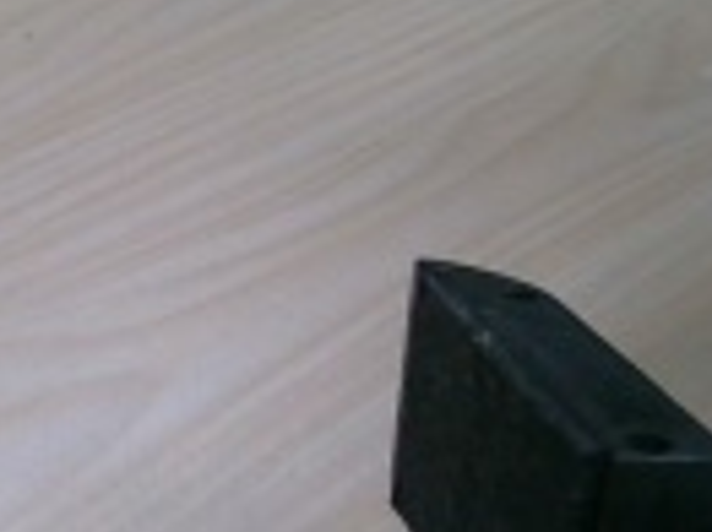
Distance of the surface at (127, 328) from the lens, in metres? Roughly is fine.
0.28

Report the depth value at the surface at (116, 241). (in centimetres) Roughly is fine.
30

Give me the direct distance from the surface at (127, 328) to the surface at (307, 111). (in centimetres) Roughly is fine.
11

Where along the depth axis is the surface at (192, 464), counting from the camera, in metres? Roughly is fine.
0.26

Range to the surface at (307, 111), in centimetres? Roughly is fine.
36

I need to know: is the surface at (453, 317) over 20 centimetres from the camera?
No.

